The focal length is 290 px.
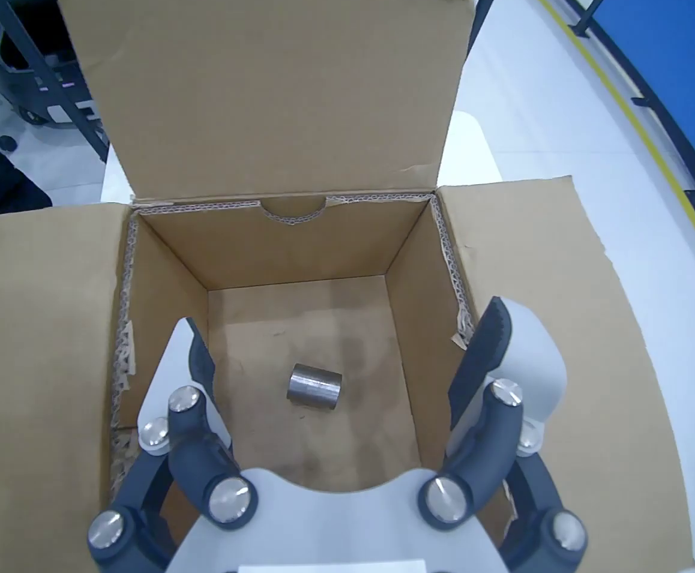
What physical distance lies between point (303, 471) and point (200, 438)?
0.861 feet

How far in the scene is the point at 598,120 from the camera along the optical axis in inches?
61.23

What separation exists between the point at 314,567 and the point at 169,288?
0.243 meters

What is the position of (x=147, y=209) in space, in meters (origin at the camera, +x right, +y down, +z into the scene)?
(-0.143, -0.053, 0.206)

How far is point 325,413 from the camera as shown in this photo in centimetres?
30.5

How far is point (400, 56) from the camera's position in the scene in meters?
0.159

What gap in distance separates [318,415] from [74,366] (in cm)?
21.2

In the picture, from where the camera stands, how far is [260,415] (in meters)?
0.298

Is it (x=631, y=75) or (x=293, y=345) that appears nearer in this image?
(x=293, y=345)

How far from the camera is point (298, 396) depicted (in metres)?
0.287

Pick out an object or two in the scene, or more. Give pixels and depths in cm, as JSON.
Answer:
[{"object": "box", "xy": [289, 242], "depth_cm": 26.9}, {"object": "short metal cylinder", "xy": [315, 389], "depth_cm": 28.5}]

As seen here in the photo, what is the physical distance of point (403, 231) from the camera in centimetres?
27.4

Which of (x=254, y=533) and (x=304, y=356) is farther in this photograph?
(x=304, y=356)

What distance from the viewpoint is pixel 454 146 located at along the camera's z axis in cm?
47.1

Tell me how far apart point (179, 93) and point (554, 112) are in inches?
80.38

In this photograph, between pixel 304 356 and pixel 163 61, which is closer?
pixel 163 61

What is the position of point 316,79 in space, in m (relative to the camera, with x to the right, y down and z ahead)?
(-0.018, -0.118, 0.164)

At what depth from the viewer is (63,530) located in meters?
0.128
